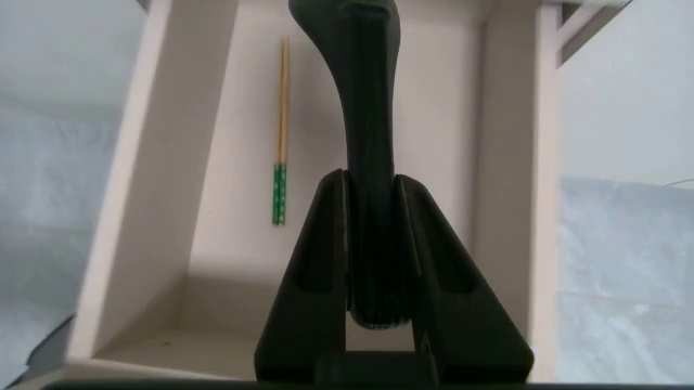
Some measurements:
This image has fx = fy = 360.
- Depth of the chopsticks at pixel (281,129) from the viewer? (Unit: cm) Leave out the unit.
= 43.9
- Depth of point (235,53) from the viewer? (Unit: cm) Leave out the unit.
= 45.2
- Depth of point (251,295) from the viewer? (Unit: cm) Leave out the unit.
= 40.6
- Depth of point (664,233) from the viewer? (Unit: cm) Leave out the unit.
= 76.4
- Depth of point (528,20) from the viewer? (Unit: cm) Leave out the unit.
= 31.9
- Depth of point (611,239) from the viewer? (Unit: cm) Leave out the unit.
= 76.4
